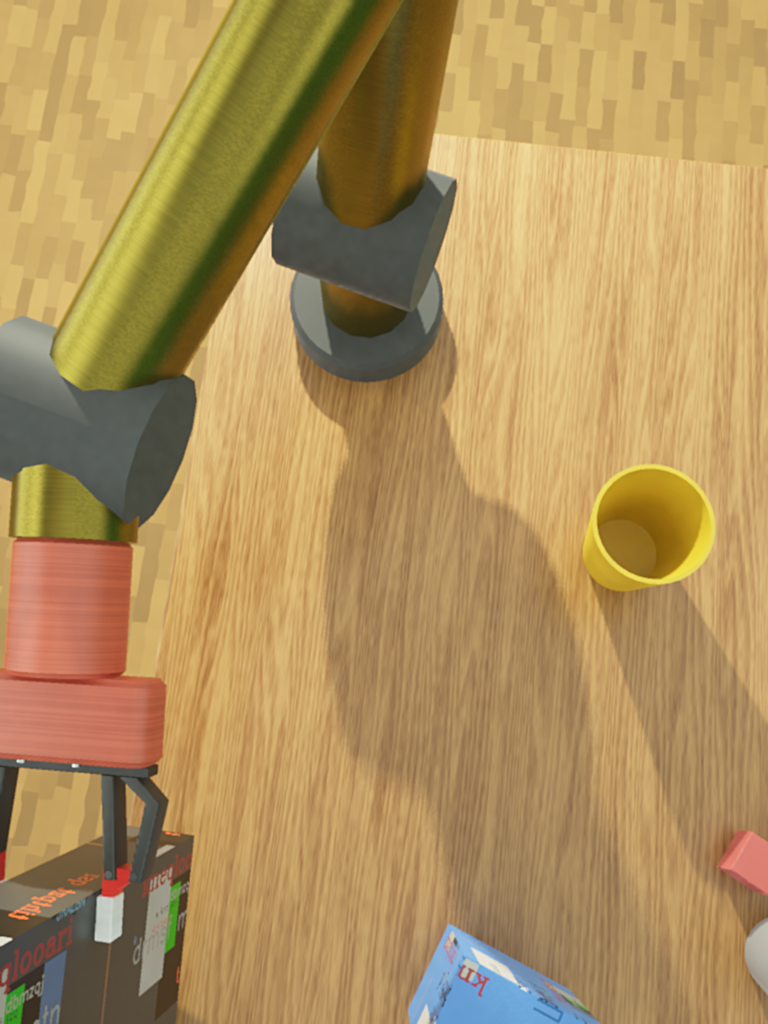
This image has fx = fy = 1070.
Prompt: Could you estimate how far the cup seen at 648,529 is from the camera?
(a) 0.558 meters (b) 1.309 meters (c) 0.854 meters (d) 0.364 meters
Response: c

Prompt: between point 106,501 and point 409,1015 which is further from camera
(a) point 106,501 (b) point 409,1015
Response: b

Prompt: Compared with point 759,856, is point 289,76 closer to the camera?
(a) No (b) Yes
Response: b

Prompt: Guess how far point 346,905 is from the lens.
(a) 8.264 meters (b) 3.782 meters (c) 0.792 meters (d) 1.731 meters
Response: c

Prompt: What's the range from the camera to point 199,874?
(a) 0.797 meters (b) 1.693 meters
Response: a

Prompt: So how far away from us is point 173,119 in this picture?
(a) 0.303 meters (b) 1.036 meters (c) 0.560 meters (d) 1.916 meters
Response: c

